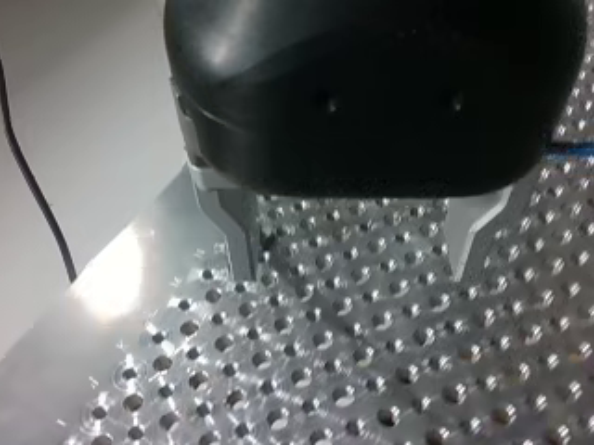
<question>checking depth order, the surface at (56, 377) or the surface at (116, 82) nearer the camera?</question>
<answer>The surface at (56, 377).</answer>
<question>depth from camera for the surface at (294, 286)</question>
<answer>About 10.8 inches.</answer>
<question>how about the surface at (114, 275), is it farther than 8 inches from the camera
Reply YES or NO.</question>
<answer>YES.</answer>
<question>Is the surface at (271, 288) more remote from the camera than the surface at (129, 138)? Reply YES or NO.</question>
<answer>NO.</answer>
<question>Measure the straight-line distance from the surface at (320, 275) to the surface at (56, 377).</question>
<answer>About 5.1 inches.</answer>
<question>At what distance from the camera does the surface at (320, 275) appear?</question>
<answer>About 10.9 inches.</answer>
